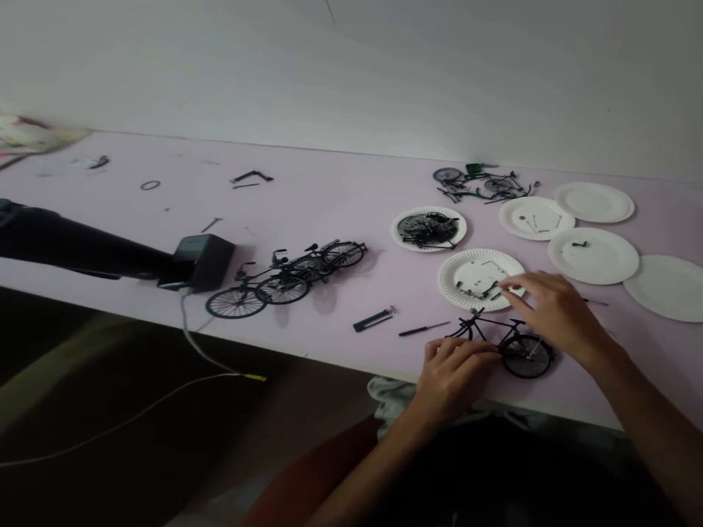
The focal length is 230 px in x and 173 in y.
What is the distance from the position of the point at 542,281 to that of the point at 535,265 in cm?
16.3

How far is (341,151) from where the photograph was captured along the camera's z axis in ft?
2.407

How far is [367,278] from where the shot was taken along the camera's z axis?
1.479ft

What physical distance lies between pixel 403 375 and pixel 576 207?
1.714ft

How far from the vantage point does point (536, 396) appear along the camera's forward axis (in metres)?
0.235

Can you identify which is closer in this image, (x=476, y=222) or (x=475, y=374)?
(x=475, y=374)

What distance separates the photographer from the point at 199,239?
59.3cm

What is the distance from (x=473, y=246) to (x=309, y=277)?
30.2 cm

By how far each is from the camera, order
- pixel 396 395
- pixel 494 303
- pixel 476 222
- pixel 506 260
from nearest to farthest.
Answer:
1. pixel 494 303
2. pixel 506 260
3. pixel 476 222
4. pixel 396 395

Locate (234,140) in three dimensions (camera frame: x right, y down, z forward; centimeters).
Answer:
(-32.9, -50.4, 92.6)

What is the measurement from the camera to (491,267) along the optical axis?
0.355 meters

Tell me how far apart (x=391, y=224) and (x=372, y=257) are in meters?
0.100

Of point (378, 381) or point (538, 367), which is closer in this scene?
point (538, 367)

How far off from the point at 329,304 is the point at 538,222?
17.59 inches

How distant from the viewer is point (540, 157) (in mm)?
445

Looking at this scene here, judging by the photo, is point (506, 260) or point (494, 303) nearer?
point (494, 303)

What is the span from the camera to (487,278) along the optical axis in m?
0.346

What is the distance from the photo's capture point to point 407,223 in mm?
473

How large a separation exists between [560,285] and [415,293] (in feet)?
0.750

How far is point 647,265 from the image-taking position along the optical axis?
0.243 m

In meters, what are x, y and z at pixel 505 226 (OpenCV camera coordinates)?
(0.289, -0.098, 0.388)

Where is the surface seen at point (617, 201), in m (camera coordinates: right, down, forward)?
(0.529, -0.176, 0.312)

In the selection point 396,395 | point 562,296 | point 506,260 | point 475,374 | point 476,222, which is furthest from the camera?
point 396,395
